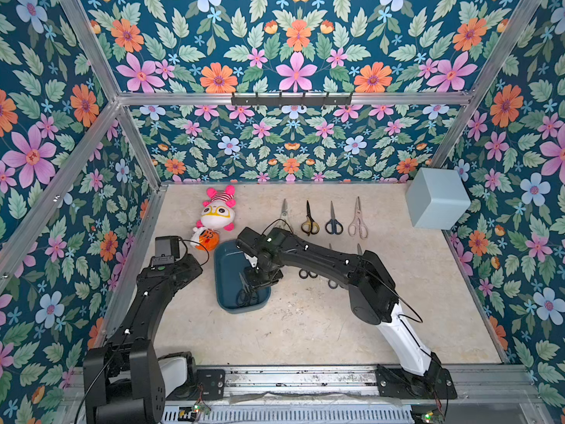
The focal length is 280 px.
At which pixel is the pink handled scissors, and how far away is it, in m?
(358, 227), 1.086 m
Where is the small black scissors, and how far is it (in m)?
(334, 226), 1.081 m
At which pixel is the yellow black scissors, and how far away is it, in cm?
(310, 226), 107.4 cm
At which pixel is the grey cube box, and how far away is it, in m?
(437, 198), 0.969 m
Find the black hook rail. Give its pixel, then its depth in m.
(257, 101), 0.942 m
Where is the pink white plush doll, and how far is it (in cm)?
(217, 213), 103.1 cm
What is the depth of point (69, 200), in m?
0.78
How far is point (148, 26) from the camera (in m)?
0.79
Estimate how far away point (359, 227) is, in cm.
108.4
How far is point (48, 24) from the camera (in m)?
0.70
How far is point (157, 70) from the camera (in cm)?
89.3
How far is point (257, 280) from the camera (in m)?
0.79
